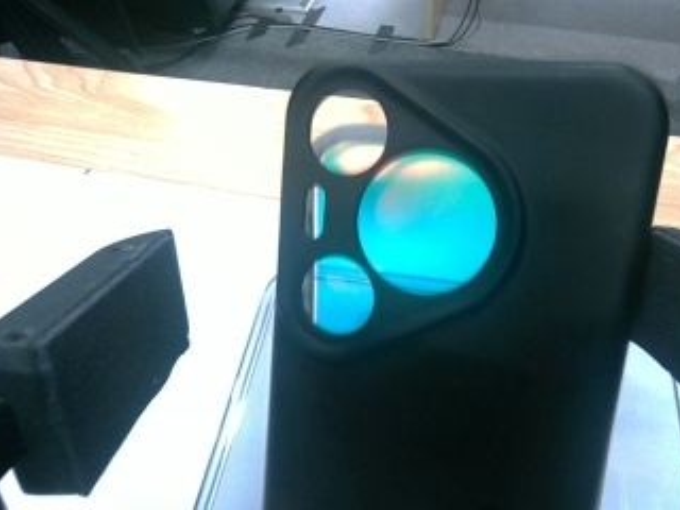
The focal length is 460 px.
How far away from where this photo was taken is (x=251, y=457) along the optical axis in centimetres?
16.8

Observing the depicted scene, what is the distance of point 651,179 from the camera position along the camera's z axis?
8.3 centimetres

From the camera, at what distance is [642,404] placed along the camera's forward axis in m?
0.155

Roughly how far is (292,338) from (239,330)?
0.097 meters

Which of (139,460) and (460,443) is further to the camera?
(139,460)

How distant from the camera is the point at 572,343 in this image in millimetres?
92

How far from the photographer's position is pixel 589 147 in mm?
85

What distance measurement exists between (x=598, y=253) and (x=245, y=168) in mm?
222

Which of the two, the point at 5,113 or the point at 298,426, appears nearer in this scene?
the point at 298,426

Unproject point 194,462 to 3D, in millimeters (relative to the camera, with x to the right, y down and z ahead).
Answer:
(-52, 75, 170)

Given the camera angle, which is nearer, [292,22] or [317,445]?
[317,445]

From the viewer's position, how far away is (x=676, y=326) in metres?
0.074

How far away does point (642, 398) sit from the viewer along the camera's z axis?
156 millimetres

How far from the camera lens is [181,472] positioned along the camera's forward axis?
0.169 meters

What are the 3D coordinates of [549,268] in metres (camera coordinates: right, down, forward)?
(0.042, 0.003, 0.090)

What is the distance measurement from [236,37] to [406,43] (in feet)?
1.807

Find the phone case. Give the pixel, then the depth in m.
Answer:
(468, 319), 0.095 m

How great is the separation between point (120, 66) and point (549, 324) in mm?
1543
